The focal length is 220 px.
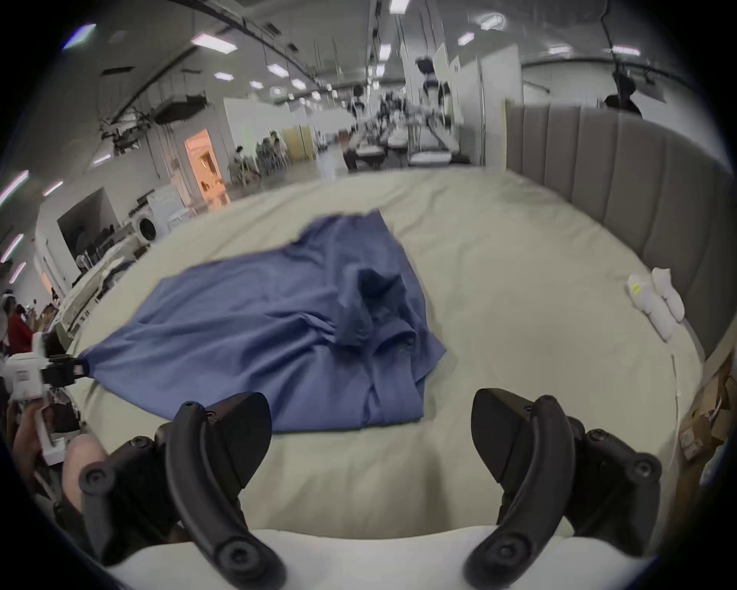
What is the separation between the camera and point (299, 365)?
0.190m

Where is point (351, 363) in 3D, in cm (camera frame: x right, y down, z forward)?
(-1.5, 6.2, 19.2)

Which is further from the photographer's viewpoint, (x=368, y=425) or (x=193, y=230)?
(x=193, y=230)

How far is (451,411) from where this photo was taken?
145mm

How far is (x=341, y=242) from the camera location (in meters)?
0.312

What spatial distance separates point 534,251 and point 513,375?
8.36 inches

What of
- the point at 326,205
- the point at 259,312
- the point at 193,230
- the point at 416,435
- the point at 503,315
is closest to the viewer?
the point at 416,435

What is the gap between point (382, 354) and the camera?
18.8 centimetres

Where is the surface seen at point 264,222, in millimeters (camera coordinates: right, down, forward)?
(-245, -172, 460)

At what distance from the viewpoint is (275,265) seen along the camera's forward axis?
31.5cm

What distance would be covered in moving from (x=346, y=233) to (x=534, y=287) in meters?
0.274

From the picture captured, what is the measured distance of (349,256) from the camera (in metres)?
0.289

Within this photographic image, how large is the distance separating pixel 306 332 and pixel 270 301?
7.6 centimetres

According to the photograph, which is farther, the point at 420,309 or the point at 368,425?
the point at 420,309

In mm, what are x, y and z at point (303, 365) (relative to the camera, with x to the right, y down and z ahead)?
(-61, 65, 191)

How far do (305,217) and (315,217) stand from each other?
0.035 m

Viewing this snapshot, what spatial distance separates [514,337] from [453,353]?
64 mm

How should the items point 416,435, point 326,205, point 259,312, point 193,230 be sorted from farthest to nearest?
point 193,230 > point 326,205 > point 259,312 > point 416,435

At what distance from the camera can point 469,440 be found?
0.418 feet

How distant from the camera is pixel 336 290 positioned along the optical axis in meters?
0.245

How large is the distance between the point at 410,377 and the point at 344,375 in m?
0.058

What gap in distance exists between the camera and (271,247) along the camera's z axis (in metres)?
0.361

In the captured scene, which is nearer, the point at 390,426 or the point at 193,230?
the point at 390,426
